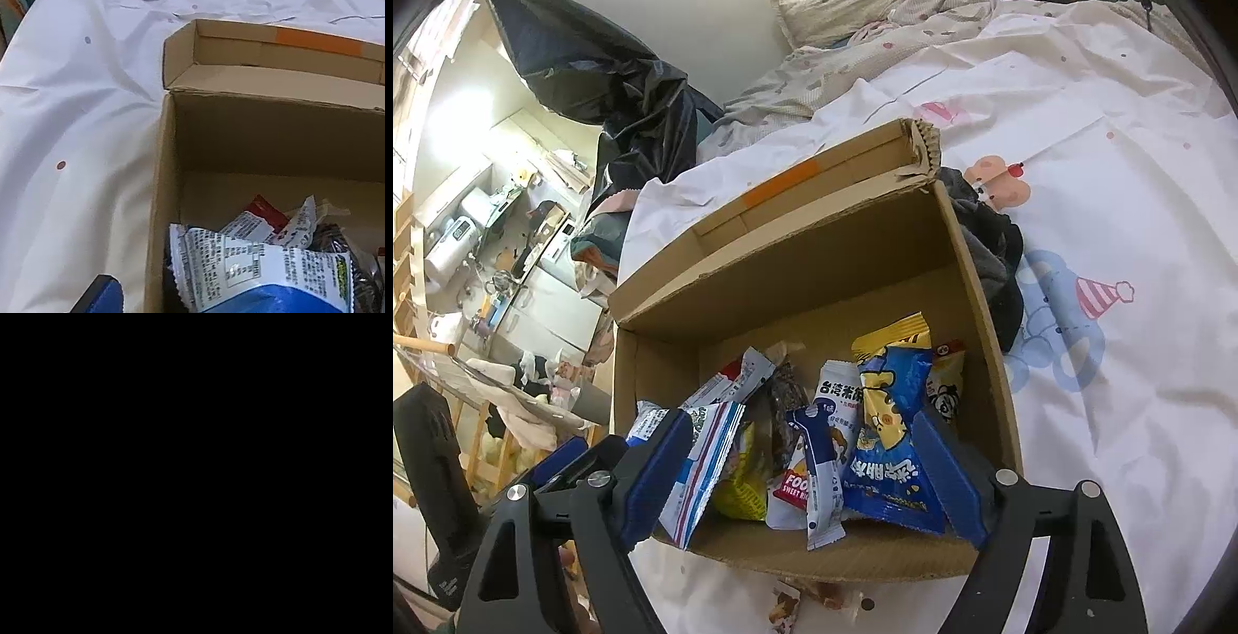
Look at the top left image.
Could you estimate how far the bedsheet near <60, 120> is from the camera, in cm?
34.2 centimeters
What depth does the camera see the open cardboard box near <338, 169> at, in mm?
248 millimeters
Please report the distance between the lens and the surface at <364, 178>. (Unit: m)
0.258 meters
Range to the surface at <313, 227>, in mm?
224 millimeters
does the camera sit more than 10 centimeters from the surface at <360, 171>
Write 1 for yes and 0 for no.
1
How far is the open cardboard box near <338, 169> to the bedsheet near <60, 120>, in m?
0.278 meters
